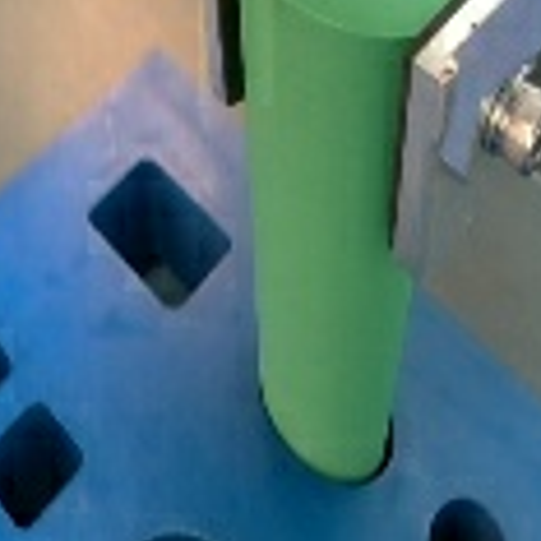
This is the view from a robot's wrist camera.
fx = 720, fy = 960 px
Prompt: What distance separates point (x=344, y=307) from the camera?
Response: about 15.0 centimetres

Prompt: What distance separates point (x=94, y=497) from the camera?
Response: about 20.1 centimetres

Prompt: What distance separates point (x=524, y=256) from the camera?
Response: about 30.2 centimetres

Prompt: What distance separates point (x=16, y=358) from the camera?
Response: about 21.8 centimetres

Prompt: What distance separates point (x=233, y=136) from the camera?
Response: about 25.9 centimetres

